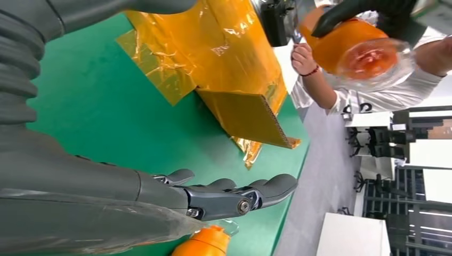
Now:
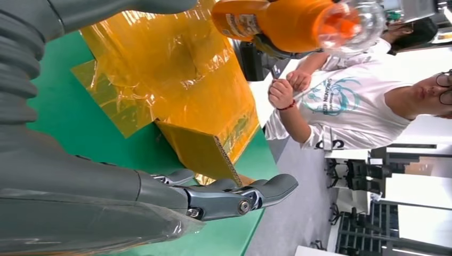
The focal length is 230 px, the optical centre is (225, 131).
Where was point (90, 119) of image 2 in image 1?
[139, 88]
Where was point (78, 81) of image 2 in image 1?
[124, 51]
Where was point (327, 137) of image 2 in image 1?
[354, 101]
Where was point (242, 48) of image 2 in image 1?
[263, 11]
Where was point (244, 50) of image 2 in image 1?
[265, 13]
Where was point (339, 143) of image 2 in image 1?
[367, 106]
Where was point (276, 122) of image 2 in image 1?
[299, 90]
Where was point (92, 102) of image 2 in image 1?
[139, 71]
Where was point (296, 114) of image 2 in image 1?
[320, 79]
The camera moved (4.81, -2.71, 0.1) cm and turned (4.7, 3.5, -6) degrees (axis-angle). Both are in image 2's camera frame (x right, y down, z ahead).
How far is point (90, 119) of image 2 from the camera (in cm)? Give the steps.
Same point in image 1: (139, 88)
Lens distortion: small
With the camera's turn undone = (139, 88) rotated by (-4.7, -3.5, 6) degrees = (128, 97)
Shift in x = 128 − 90 = 38 px
Pixels from centre = 128 − 225 = -97 px
Depth = (focal length × move right − pixels from centre × move ahead) ÷ shift = (230 × 4.81 − (-97) × 0.1) ÷ 38 = (1106.3 − (-9.7)) ÷ 38 = 1116 ÷ 38 = 29.4 cm
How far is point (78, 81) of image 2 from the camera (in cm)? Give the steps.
Same point in image 1: (124, 51)
Lens distortion: small
With the camera's turn undone = (124, 51) rotated by (-4.7, -3.5, 6) degrees = (118, 59)
Shift in x = 118 − 78 = 40 px
Pixels from centre = 118 − 225 = -107 px
Depth = (focal length × move right − pixels from centre × move ahead) ÷ shift = (230 × 4.81 − (-107) × 0.1) ÷ 40 = (1106.3 − (-10.7)) ÷ 40 = 1117 ÷ 40 = 27.9 cm
